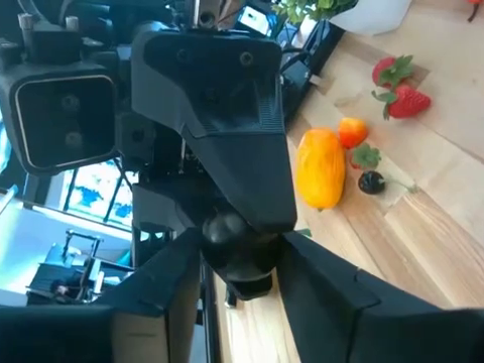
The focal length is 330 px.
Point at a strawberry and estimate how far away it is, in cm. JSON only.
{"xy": [406, 101], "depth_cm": 30.9}
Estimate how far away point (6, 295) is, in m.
3.451
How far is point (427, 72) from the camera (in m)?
0.325
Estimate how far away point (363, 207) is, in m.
0.346
